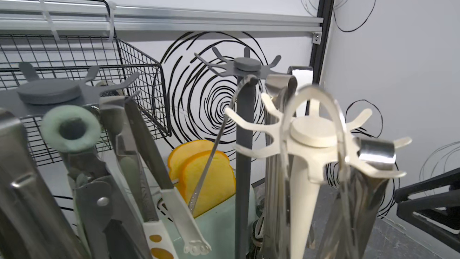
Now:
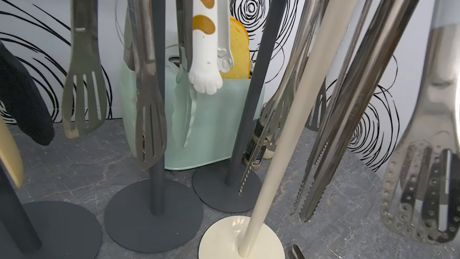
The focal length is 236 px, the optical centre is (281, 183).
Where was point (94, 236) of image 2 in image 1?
out of view
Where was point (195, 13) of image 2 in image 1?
out of view
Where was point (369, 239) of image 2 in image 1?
out of view
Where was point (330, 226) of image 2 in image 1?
out of view
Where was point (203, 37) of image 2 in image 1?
out of view
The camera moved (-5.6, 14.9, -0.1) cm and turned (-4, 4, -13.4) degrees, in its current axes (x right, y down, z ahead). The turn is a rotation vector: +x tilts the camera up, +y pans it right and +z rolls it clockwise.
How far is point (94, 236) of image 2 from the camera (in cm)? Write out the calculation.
In image 1: out of view, so can't triangulate
Estimated depth ≈ 32.2 cm
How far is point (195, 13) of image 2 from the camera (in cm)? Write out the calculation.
In image 1: out of view, so can't triangulate
Estimated depth ≈ 18.6 cm
